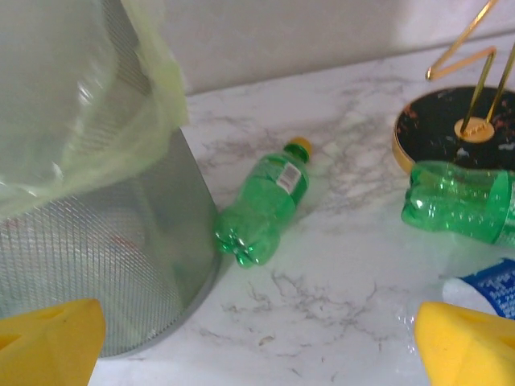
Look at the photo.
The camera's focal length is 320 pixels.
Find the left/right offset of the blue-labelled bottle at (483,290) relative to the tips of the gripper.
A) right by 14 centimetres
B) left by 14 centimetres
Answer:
A
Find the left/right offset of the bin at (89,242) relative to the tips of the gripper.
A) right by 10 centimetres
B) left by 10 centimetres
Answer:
B
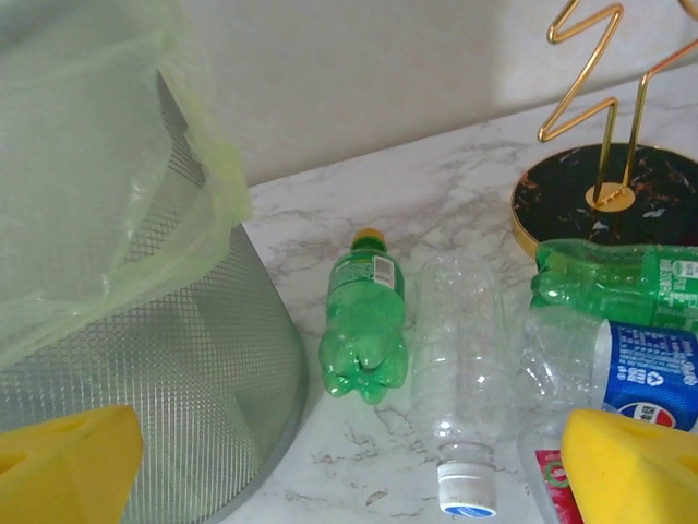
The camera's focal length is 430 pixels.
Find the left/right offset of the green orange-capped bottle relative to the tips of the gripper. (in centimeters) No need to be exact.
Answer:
right by 1 centimetre
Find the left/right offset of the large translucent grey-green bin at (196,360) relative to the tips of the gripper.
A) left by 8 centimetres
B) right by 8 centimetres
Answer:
A
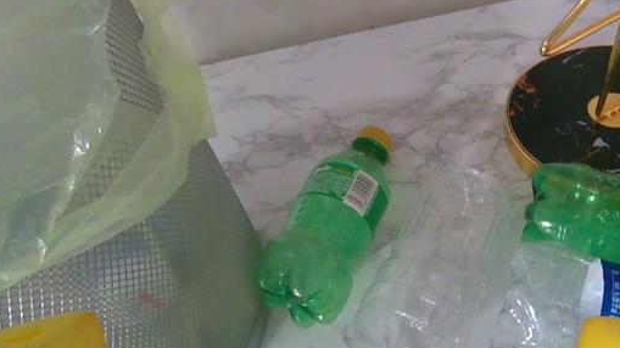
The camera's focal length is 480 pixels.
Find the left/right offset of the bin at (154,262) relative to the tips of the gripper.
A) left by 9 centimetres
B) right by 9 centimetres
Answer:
A
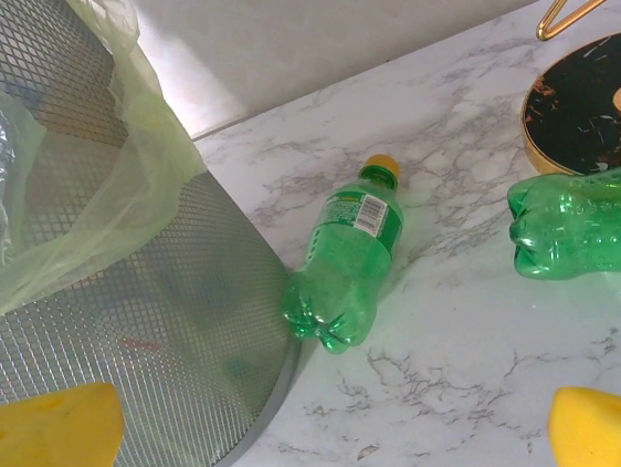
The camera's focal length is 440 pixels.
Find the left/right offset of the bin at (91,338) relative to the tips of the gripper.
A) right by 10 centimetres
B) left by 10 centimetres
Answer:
B
